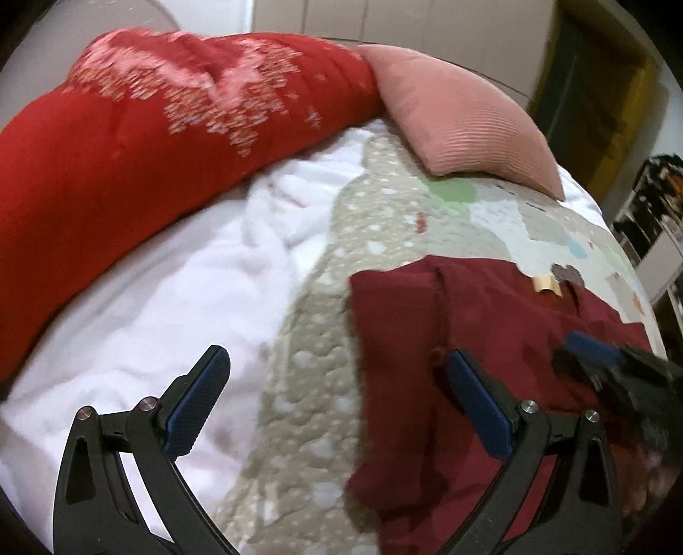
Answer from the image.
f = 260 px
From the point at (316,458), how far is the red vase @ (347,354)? Not in view.
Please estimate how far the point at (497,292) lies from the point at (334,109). About 34 cm.
